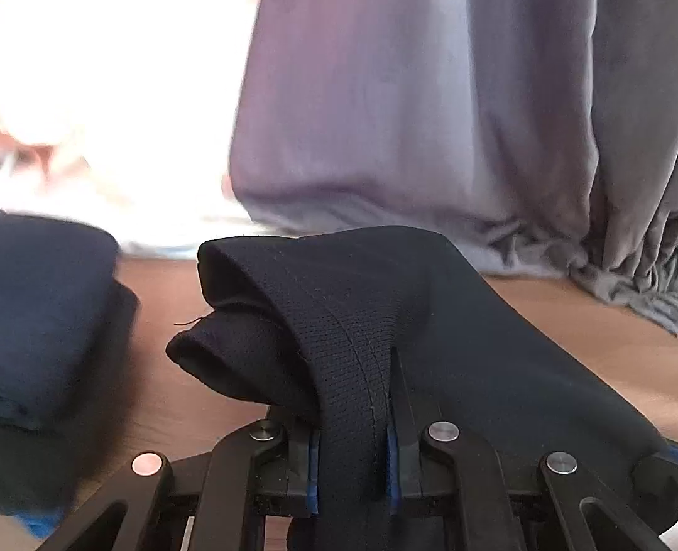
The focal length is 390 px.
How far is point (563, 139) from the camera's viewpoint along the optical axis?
374mm

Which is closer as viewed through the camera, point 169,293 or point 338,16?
point 338,16

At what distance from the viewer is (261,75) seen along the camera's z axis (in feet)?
1.21

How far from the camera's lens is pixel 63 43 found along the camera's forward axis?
259 millimetres

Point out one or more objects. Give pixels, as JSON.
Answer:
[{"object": "dark navy pants", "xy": [420, 311]}]

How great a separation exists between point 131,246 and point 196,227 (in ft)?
0.28

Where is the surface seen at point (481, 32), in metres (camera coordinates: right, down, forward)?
(0.152, -0.261, 0.332)

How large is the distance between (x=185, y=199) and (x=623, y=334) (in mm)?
618

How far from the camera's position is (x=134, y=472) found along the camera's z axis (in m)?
0.06

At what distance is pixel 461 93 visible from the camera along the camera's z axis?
1.145 feet

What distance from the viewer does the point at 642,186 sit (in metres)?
0.36

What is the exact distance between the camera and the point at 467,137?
38.6 cm

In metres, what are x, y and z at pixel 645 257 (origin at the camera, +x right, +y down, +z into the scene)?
(0.454, -0.021, 0.437)

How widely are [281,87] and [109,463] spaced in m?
0.38

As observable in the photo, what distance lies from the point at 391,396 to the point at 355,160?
33.3 centimetres

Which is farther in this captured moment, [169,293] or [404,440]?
[169,293]

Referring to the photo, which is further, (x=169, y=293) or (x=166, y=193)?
(x=166, y=193)

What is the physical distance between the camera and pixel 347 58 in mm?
322
